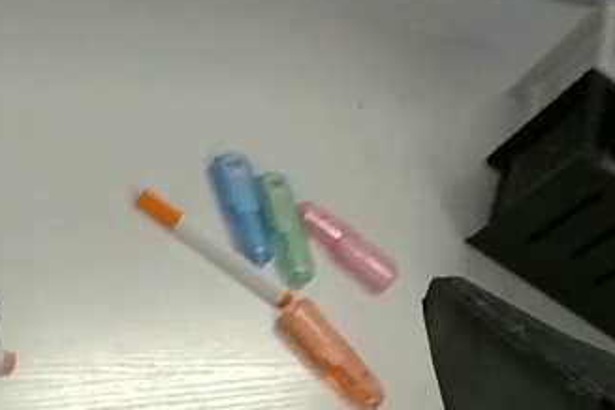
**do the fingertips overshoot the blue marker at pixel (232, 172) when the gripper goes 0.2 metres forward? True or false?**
false

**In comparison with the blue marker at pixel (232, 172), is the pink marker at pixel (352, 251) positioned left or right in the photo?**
right

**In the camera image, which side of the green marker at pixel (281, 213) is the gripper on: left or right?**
left

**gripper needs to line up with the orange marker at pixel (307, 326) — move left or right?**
right

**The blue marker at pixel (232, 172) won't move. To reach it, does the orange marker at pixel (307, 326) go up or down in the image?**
up

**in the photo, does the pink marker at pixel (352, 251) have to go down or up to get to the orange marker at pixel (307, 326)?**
down

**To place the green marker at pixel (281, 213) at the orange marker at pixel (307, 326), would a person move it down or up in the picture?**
down

